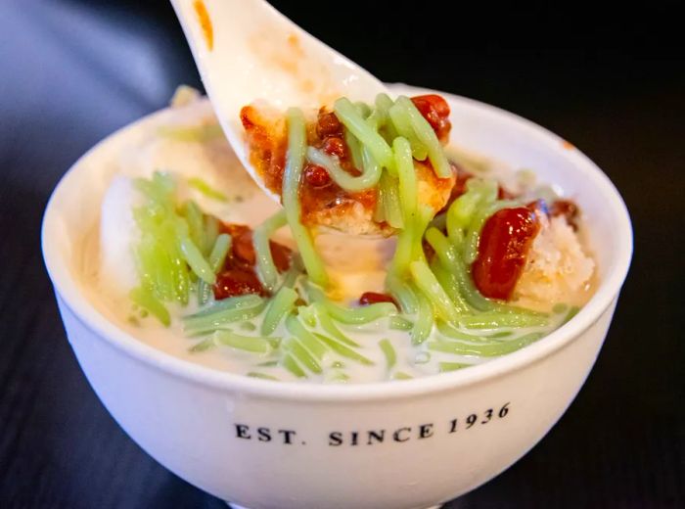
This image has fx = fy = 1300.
object length the bowl rim at pixel [374, 387] (inches): 4.6
closer to camera (the bowl rim at pixel [374, 387] vs the green chendol noodle at pixel [294, 195]): bowl rim
Euclidean distance the bowl rim at pixel [374, 387] to the green chendol noodle at pixel [294, 195] (inches): 2.9
the green chendol noodle at pixel [294, 195] len (inches): 1.7
